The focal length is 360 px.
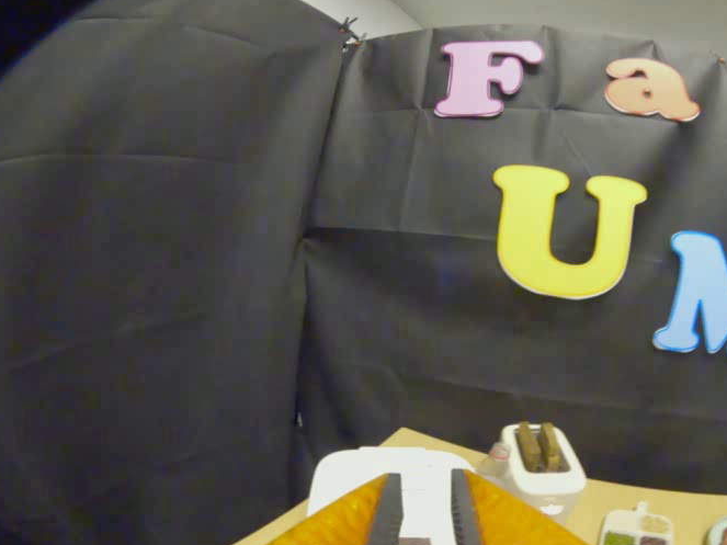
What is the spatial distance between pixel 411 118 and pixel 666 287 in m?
0.902

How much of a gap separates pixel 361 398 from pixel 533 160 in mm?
944

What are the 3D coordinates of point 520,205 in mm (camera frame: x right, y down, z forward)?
(381, -201, 798)

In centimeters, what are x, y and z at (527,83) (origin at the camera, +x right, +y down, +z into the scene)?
(43.1, -64.7, 79.9)

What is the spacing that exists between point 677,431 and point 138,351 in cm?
136.8

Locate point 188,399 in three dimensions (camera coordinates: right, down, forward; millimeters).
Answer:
(-469, 344, 768)

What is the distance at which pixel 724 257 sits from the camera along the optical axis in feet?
1.632

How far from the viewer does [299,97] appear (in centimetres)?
103.1

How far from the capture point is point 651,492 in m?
0.453

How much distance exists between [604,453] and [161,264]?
1.262m

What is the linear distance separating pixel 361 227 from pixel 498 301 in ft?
1.551

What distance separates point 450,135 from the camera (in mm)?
927

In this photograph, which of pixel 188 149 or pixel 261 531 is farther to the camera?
pixel 188 149

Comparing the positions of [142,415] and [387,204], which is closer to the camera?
[142,415]

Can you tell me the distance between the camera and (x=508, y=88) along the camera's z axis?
834 millimetres

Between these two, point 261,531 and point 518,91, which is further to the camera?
point 518,91

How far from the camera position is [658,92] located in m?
0.570

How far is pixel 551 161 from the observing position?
2.517 ft

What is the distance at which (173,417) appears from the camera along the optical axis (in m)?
0.727

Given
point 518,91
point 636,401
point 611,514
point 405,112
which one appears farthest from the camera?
point 405,112

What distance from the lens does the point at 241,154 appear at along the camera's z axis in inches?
35.13

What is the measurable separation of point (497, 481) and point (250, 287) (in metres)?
0.812

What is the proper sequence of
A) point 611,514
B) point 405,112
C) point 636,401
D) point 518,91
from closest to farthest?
1. point 611,514
2. point 636,401
3. point 518,91
4. point 405,112
